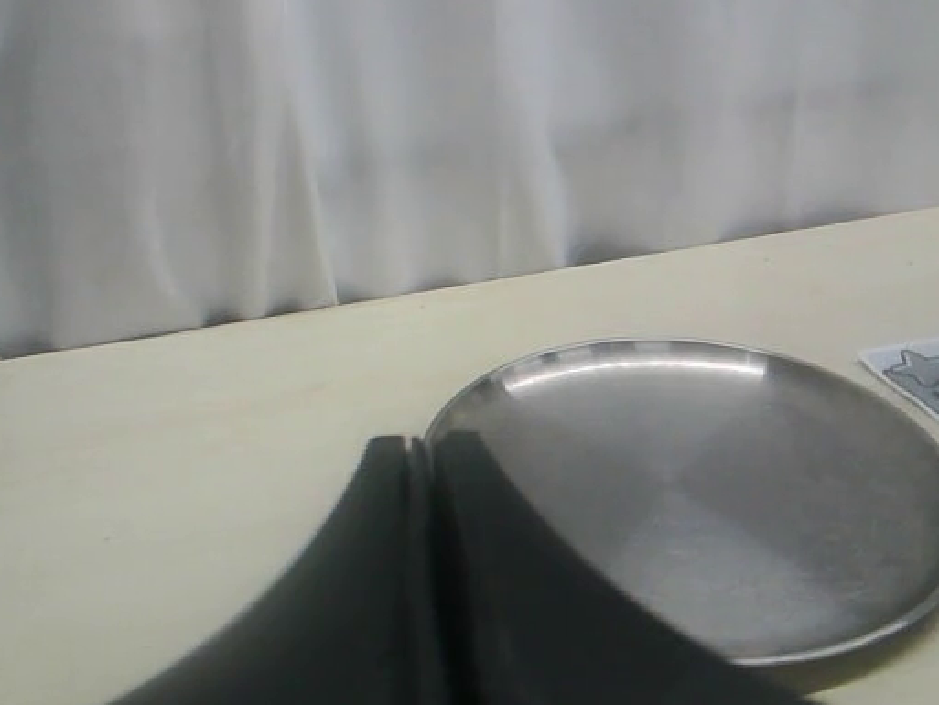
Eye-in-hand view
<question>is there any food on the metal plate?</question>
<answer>no, there's no food on it.</answer>
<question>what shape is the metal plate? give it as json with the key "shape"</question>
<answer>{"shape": "round"}</answer>
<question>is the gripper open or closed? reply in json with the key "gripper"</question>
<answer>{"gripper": "closed"}</answer>
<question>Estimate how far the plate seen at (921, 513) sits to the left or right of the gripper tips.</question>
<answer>Right: 22.3 centimetres.</answer>
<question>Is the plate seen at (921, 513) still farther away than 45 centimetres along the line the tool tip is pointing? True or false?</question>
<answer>False.</answer>
